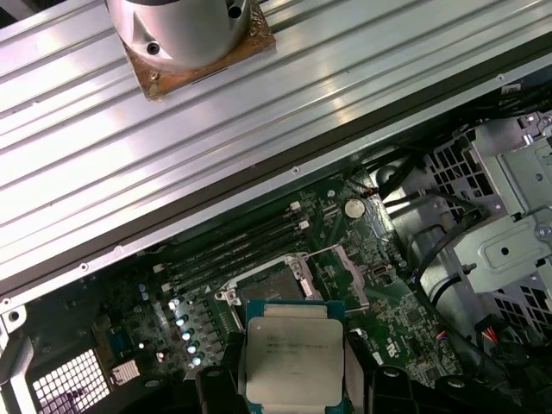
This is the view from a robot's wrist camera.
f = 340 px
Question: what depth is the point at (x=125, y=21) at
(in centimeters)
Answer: about 32.5 centimeters

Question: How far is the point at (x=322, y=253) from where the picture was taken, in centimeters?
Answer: about 34.6 centimeters

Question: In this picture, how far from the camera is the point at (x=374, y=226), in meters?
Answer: about 0.348 meters

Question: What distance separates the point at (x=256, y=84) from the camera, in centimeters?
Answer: about 38.2 centimeters

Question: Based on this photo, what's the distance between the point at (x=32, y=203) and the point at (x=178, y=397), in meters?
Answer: about 0.371 meters

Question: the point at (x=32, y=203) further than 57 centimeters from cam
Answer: no

